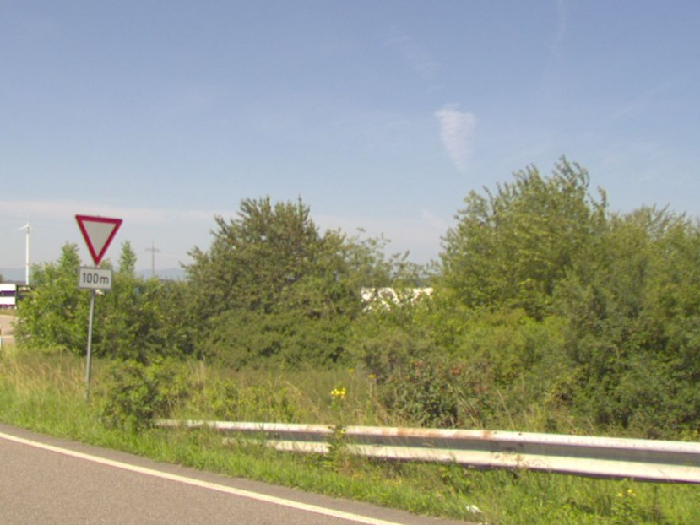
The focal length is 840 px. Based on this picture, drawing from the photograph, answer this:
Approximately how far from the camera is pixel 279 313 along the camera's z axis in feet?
131

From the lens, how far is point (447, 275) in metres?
38.0

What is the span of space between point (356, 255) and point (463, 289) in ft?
17.3

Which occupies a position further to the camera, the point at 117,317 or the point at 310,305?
the point at 310,305

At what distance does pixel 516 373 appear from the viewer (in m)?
23.9

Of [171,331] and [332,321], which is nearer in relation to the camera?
[171,331]

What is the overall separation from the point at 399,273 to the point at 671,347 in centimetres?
2174

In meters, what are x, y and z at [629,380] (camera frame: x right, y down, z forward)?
(5.49, 2.31, 17.88)

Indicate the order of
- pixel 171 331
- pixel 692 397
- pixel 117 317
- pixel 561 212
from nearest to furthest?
pixel 692 397 → pixel 117 317 → pixel 171 331 → pixel 561 212

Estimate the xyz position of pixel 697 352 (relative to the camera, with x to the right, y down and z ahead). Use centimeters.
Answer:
(620, 161, 1644)

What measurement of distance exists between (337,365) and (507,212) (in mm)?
12399

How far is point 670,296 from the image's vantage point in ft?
59.6

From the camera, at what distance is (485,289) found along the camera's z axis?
119 ft

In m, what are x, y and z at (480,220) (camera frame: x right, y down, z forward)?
(5.55, -1.75, 38.24)

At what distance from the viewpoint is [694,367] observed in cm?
1623

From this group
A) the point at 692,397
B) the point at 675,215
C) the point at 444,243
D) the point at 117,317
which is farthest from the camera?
the point at 675,215

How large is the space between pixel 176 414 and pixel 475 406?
14.5 ft

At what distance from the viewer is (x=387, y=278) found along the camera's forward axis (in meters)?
38.3

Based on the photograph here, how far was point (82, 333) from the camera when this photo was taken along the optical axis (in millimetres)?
32270

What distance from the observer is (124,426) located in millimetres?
9961

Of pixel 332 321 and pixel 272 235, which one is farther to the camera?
pixel 272 235

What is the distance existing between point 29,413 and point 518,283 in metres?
27.3

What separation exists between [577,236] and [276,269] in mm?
13706
